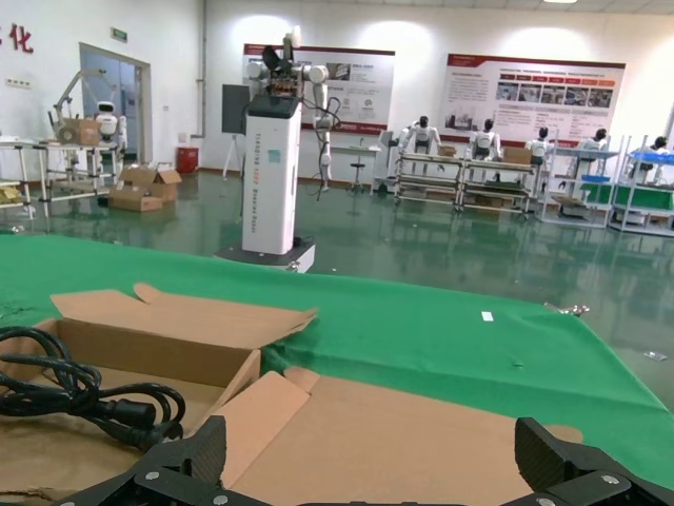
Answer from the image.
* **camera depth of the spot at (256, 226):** 2.604 m
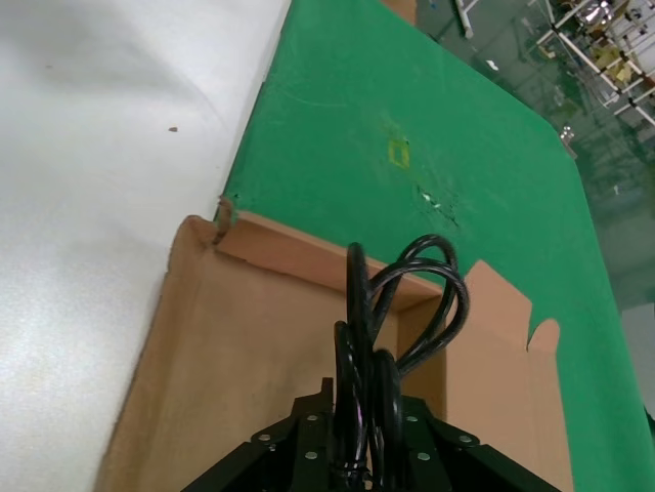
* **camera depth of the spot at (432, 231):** 0.452 m
